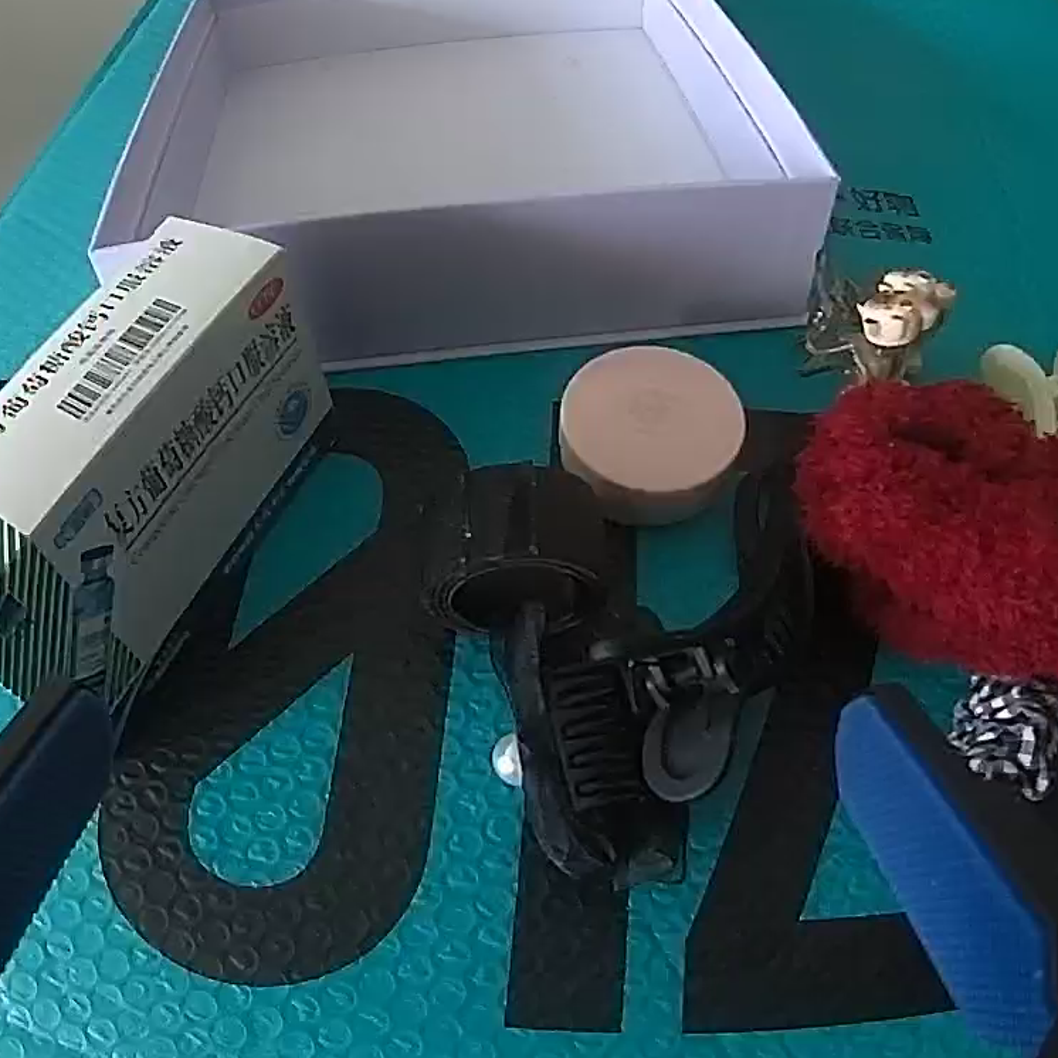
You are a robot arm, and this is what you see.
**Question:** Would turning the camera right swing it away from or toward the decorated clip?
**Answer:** toward

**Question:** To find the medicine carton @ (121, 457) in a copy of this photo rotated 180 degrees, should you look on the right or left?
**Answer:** right

